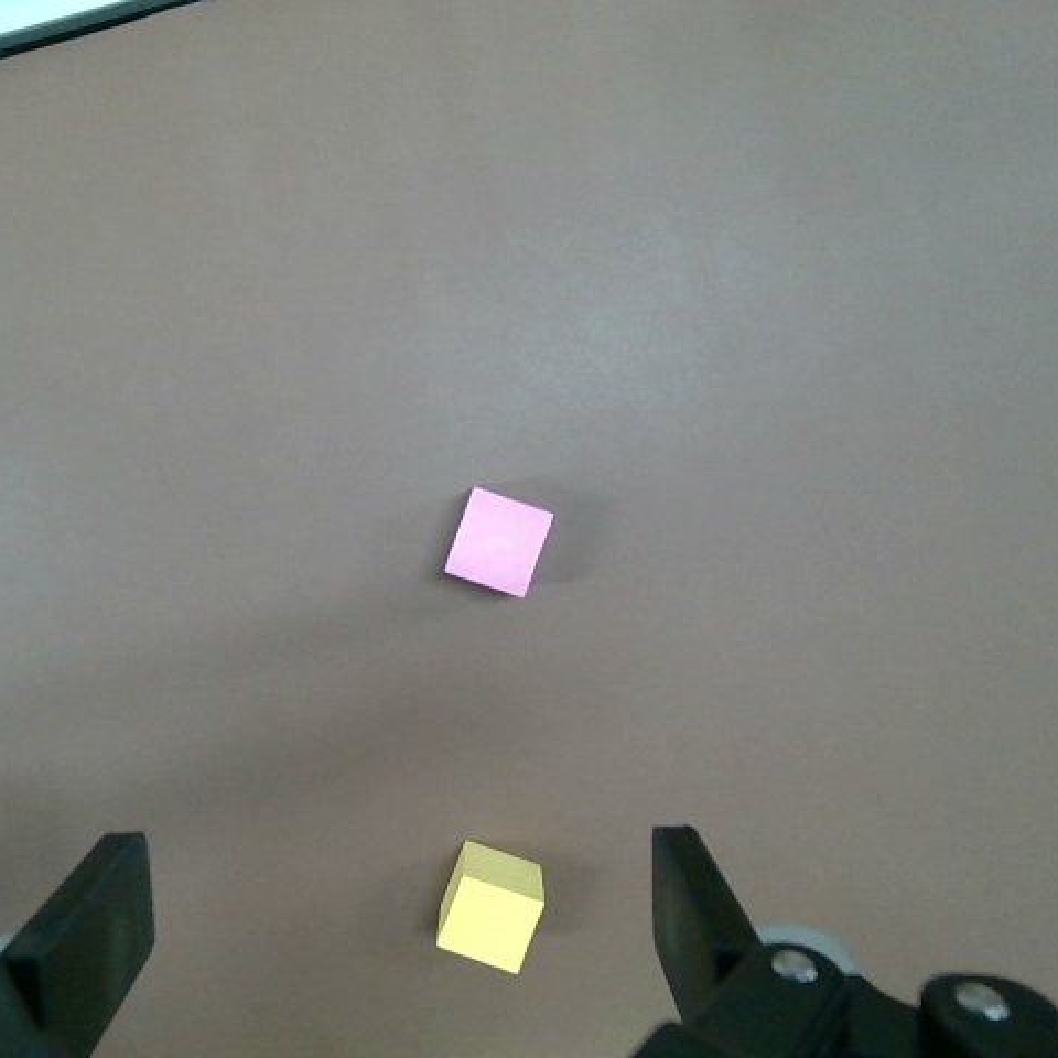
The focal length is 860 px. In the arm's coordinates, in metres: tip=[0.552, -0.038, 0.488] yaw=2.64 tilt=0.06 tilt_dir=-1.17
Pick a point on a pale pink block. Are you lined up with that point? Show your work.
Pale pink block: at (501, 538)
Going straight down, the gripper lands at: (469, 570)
Gap right in the picture ≈ 0.022 m
Gap up in the picture ≈ 0.022 m
Picture right, in the arm's axes = (cos(yaw), sin(yaw)) = (cos(2.64), sin(2.64)) = (-0.877, 0.481)
Picture up, in the arm's axes = (-sin(yaw), cos(yaw)) = (-0.481, -0.877)
Move = gap right · picture right + gap up · picture up = 0.022 · (-0.877, 0.481) + 0.022 · (-0.481, -0.877) = (-0.030, -0.009) m
Goal = tip + move = (0.552, -0.038) + (-0.030, -0.009) = (0.522, -0.047) m
Distance to move = √((-0.030)² + (-0.009)²) = 0.031 m
Lined up (within 0.02 m)? 0.031 ≥ 0.02, so no
